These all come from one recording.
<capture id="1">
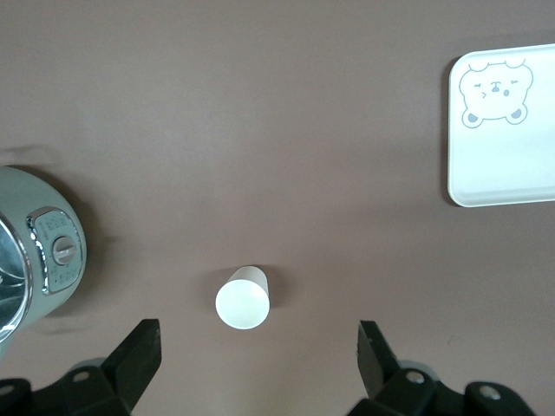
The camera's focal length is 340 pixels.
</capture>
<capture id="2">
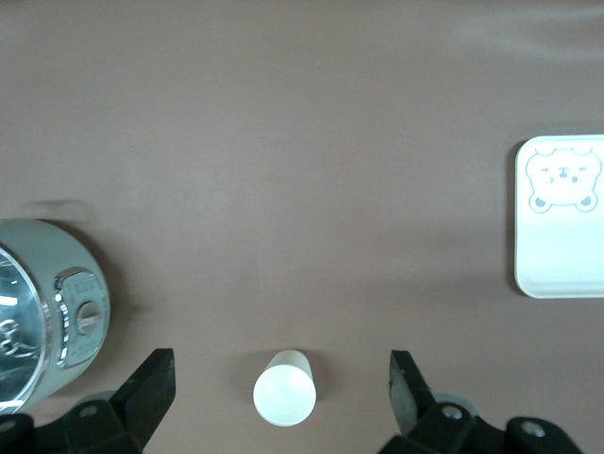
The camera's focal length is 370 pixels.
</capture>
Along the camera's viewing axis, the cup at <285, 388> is 44.3 cm out.
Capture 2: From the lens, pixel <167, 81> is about 52.0 cm away.
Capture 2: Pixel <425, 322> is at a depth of 52.1 cm.
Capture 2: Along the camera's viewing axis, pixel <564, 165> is 50.1 cm out.
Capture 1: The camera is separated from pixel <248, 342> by 58.1 cm.
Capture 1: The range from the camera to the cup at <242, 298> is 47.2 cm.
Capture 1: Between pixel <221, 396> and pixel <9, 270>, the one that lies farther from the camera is pixel <221, 396>.
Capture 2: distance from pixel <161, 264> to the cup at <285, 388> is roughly 25.1 cm
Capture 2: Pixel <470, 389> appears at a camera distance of 52.3 cm.
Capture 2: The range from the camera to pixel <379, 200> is 51.7 cm.
